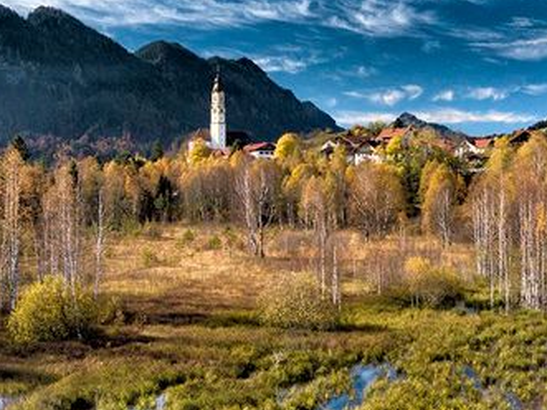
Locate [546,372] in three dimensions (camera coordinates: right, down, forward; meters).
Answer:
(13.76, 8.56, 35.81)

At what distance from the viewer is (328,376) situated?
34739 mm

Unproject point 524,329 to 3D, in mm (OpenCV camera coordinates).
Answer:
(16340, 8212, 45968)

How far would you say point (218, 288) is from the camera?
186 feet

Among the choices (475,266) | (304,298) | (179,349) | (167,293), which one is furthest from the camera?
(475,266)

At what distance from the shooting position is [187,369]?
3387 centimetres

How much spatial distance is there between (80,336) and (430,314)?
83.6ft

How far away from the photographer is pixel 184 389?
3069 centimetres

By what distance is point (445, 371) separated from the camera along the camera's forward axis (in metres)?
35.3

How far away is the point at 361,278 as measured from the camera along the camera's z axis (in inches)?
2540

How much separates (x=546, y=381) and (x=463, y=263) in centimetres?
3645

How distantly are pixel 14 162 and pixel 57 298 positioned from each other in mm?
21378

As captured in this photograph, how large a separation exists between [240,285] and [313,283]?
1254 cm

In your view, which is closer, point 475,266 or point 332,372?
point 332,372

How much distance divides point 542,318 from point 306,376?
22619 mm

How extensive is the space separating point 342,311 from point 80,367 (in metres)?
22.4

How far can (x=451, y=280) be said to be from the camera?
5675cm

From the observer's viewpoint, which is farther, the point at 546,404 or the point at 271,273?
the point at 271,273

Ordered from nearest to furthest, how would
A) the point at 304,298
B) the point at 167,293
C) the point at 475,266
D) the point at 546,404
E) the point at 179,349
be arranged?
1. the point at 546,404
2. the point at 179,349
3. the point at 304,298
4. the point at 167,293
5. the point at 475,266

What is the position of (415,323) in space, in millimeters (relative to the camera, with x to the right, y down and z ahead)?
(9607, 8142, 47228)

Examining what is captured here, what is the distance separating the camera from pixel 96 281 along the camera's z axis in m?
48.3

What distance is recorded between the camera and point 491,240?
6555cm
